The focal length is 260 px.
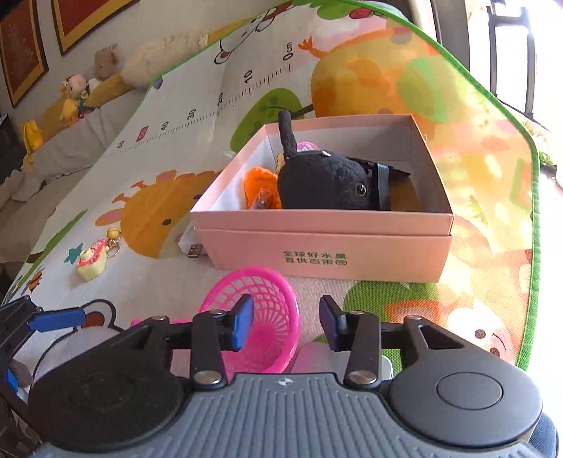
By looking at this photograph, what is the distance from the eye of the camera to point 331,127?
308mm

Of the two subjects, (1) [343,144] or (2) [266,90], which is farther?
(2) [266,90]

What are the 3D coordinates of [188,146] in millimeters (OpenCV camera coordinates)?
(-211, -197, 523)

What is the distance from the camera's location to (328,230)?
6.88 inches

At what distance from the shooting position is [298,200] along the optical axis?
23.0 centimetres

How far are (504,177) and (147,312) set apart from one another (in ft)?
1.40

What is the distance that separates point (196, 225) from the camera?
21.0 centimetres

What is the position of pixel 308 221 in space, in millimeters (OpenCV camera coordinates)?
(15, -10, 174)

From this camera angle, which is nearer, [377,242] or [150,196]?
[377,242]

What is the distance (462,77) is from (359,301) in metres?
0.35

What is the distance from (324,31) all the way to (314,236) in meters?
0.40

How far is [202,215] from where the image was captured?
0.655 ft

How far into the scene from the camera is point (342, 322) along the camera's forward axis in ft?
0.33

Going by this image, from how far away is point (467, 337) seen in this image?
14.3 cm

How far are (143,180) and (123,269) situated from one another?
0.828 feet

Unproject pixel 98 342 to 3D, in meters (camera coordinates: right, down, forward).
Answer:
(-0.185, 0.105, 0.195)

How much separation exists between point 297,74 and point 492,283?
41.2 centimetres

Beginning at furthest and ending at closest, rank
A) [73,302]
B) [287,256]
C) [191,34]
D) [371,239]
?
[191,34], [73,302], [287,256], [371,239]

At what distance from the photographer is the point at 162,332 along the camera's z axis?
79mm

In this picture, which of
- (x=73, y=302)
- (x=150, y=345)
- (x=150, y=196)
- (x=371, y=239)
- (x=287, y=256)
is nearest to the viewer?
(x=150, y=345)

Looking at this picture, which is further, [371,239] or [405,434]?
[371,239]

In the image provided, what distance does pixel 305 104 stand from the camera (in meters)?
0.38
